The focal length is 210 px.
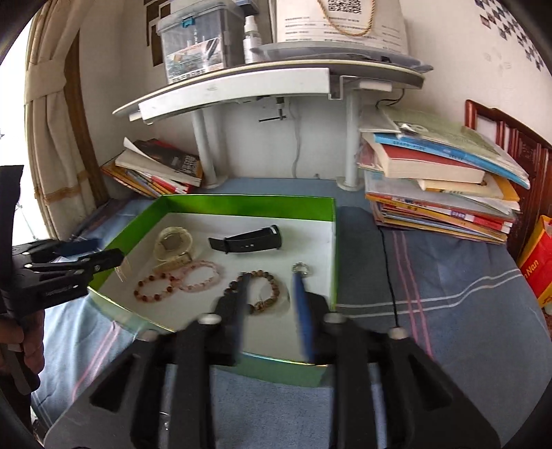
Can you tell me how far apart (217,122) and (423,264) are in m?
0.530

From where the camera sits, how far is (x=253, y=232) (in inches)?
11.58

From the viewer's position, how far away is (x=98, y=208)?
438 millimetres

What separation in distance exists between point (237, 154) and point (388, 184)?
0.398 m

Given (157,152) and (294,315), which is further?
(157,152)

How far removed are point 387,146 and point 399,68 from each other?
0.362ft

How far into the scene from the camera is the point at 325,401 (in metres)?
0.130

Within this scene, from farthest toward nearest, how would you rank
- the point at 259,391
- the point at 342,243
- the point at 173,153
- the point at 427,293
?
the point at 173,153
the point at 342,243
the point at 427,293
the point at 259,391

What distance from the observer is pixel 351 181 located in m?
0.434

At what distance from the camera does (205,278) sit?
0.862 feet

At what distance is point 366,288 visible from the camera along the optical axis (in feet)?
0.739

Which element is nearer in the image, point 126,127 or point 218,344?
point 218,344

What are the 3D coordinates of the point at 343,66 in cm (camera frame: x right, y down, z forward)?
(6.9, -15.5, 15.8)

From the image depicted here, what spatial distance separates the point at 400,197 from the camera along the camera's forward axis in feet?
0.852

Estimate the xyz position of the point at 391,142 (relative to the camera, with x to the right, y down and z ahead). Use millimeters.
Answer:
(150, -105, 225)

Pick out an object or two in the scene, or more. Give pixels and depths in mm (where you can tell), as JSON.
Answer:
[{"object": "red bead bracelet", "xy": [154, 288]}, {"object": "brown bead bracelet", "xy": [273, 282]}, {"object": "blue striped cloth", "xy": [431, 311], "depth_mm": 179}, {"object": "pink bead bracelet", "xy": [200, 276]}, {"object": "cream bangle", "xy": [173, 244]}, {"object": "black wristband", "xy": [248, 240], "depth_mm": 281}]

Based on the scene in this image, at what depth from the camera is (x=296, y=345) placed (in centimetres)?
17.9

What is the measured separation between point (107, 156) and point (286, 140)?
0.517 meters
